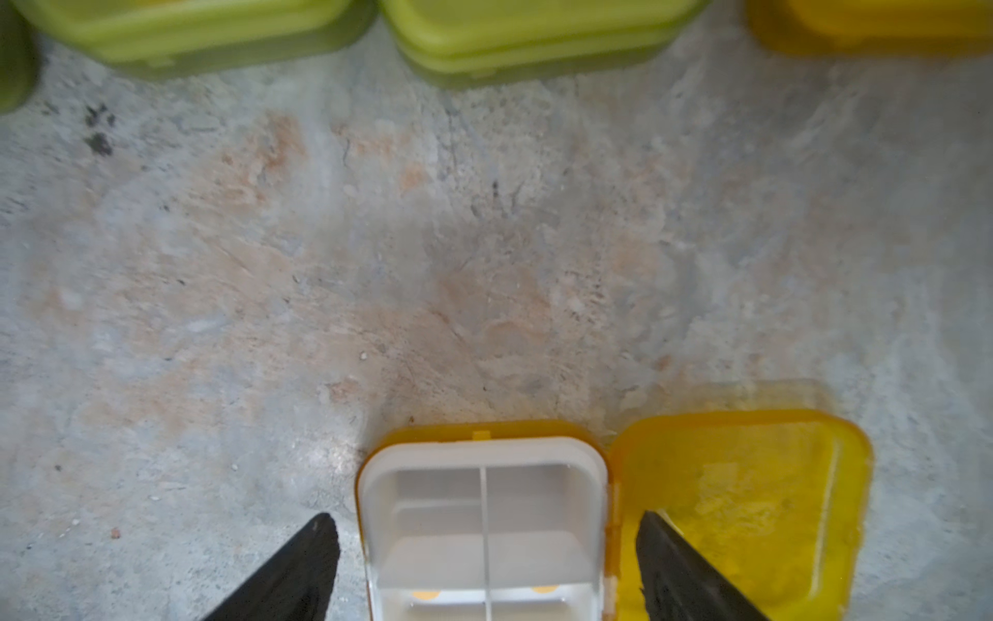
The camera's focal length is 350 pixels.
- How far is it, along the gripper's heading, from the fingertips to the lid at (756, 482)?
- about 0.016 m
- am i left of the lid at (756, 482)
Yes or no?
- yes
